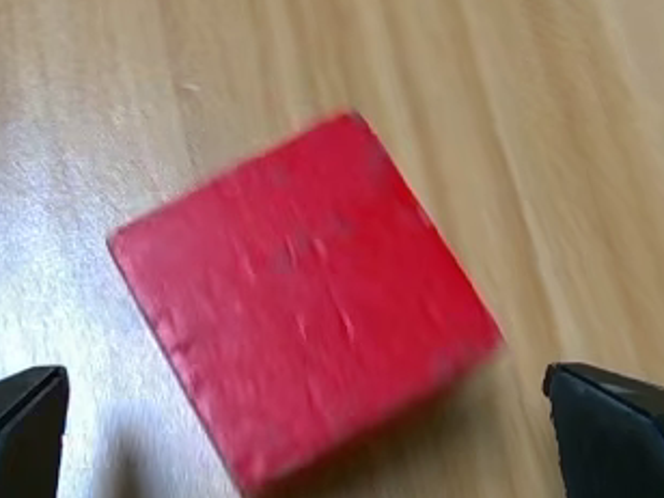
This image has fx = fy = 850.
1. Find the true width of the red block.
1.5 inches
